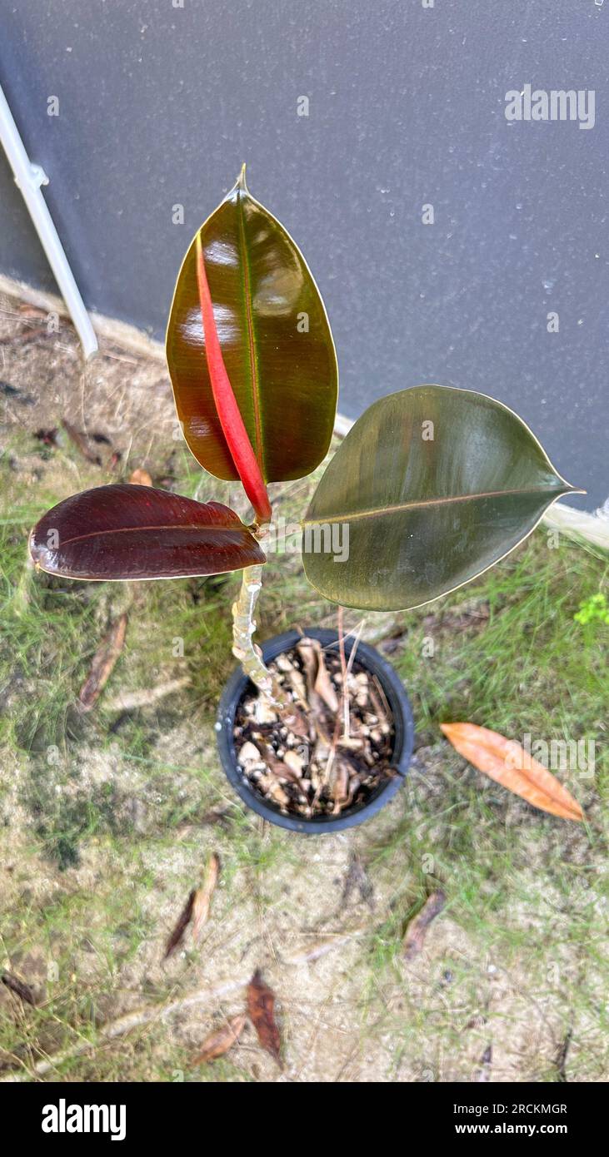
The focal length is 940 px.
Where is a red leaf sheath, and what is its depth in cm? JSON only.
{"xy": [229, 400], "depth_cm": 51.8}
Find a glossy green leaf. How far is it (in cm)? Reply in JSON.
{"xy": [255, 345], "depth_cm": 57.5}
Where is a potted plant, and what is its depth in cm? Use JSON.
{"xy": [354, 521], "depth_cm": 55.8}
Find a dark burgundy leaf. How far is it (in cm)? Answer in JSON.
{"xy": [142, 536], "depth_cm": 50.8}
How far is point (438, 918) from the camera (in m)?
1.04
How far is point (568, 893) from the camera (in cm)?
105.1
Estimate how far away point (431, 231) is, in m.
0.89
